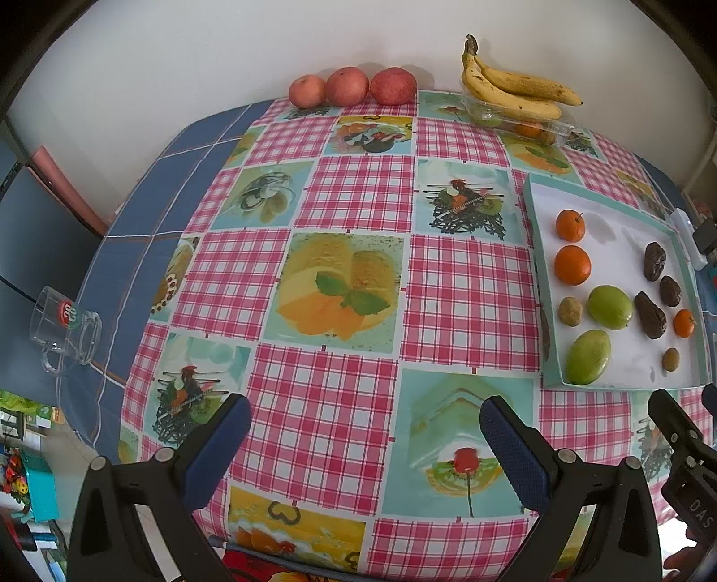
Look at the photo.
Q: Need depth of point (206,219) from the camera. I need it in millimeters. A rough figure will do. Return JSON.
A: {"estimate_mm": 303}
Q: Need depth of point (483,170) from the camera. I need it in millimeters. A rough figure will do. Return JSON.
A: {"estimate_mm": 278}
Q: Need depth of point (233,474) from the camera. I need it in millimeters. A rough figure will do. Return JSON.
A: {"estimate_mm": 181}
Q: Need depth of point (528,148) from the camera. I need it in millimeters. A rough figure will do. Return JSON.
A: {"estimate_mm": 292}
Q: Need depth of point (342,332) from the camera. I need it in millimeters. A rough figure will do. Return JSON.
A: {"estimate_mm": 227}
